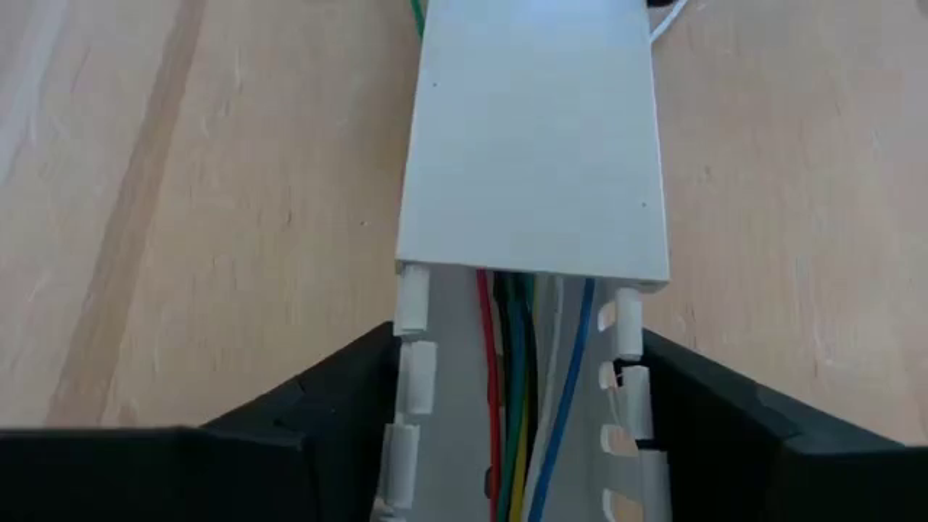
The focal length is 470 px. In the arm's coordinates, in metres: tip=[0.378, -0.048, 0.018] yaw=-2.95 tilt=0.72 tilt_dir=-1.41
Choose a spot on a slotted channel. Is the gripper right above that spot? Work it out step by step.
Slotted channel: at (508, 435)
Going straight down, the gripper lands at: (511, 348)
Gap right in the picture ≈ -0.001 m
Gap up in the picture ≈ -0.019 m
Picture right, in the arm's axes = (cos(yaw), sin(yaw)) = (cos(-2.95), sin(-2.95)) = (-0.982, -0.190)
Picture up, in the arm's axes = (-sin(yaw), cos(yaw)) = (0.190, -0.982)
Move = gap right · picture right + gap up · picture up = -0.001 · (-0.982, -0.190) + (-0.019) · (0.190, -0.982) = (-0.003, 0.019) m
Target = tip + move = (0.378, -0.048) + (-0.003, 0.019) = (0.375, -0.029) m
Distance to move = √((-0.003)² + 0.019²) = 0.019 m
Lined up (within 0.02 m)? 0.019 < 0.02, so yes
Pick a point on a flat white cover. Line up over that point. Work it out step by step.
Flat white cover: at (534, 131)
Going straight down, the gripper lands at: (511, 348)
Gap right in the picture ≈ 0.004 m
Gap up in the picture ≈ 0.040 m
Picture right, in the arm's axes = (cos(yaw), sin(yaw)) = (cos(-2.95), sin(-2.95)) = (-0.982, -0.190)
Picture up, in the arm's axes = (-sin(yaw), cos(yaw)) = (0.190, -0.982)
Move = gap right · picture right + gap up · picture up = 0.004 · (-0.982, -0.190) + 0.040 · (0.190, -0.982) = (0.004, -0.040) m
Target = tip + move = (0.378, -0.048) + (0.004, -0.040) = (0.382, -0.088) m
Distance to move = √(0.004² + (-0.040)²) = 0.040 m
Lined up to begin with (within 0.02 m)? 0.040 ≥ 0.02, so no
